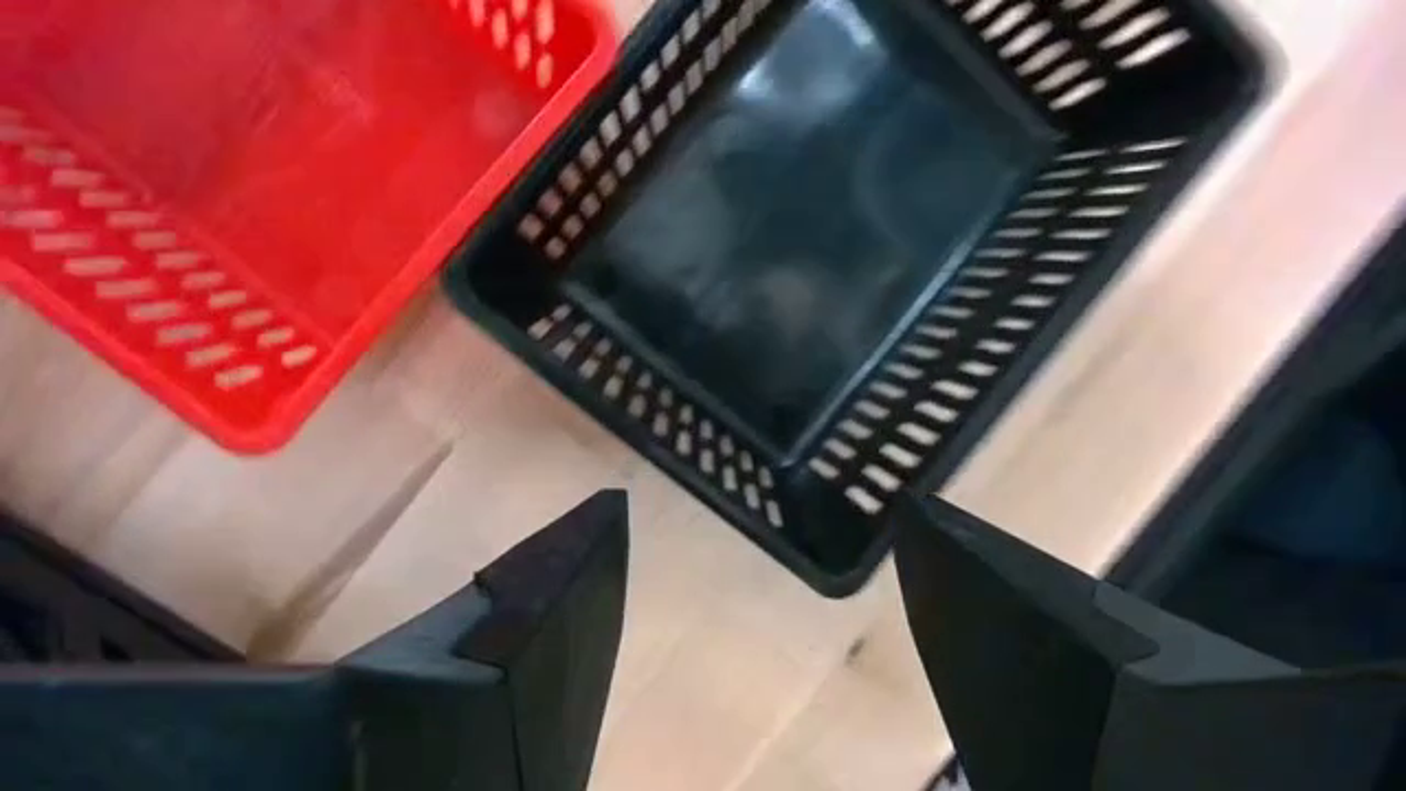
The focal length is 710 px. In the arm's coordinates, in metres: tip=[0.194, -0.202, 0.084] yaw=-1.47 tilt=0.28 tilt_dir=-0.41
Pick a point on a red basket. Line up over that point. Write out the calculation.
Red basket: pixel (266, 150)
Where the gripper would land: (696, 429)
Offset right in the image ≈ -0.118 m
Offset up in the image ≈ 0.079 m
Image right, in the arm's axes = (cos(yaw), sin(yaw)) = (cos(-1.47), sin(-1.47)) = (0.101, -0.995)
Image up, in the arm's axes = (-sin(yaw), cos(yaw)) = (0.995, 0.101)
Move = offset right * image right + offset up * image up = -0.118 * (0.101, -0.995) + 0.079 * (0.995, 0.101) = (0.067, 0.125) m
Goal = tip + move = (0.194, -0.202) + (0.067, 0.125) = (0.261, -0.077) m
Length of the move = sqrt(0.067^2 + 0.125^2) = 0.142 m
Lined up before the move (within 0.02 m)? 0.142 >= 0.02, so no
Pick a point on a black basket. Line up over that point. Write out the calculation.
Black basket: pixel (818, 227)
Where the gripper would land: (696, 429)
Offset right in the image ≈ 0.038 m
Offset up in the image ≈ 0.059 m
Image right, in the arm's axes = (cos(yaw), sin(yaw)) = (cos(-1.47), sin(-1.47)) = (0.101, -0.995)
Image up, in the arm's axes = (-sin(yaw), cos(yaw)) = (0.995, 0.101)
Move = offset right * image right + offset up * image up = 0.038 * (0.101, -0.995) + 0.059 * (0.995, 0.101) = (0.063, -0.032) m
Goal = tip + move = (0.194, -0.202) + (0.063, -0.032) = (0.257, -0.234) m
Length of the move = sqrt(0.063^2 + (-0.032)^2) = 0.071 m
Lined up before the move (within 0.02 m)? 0.071 >= 0.02, so no
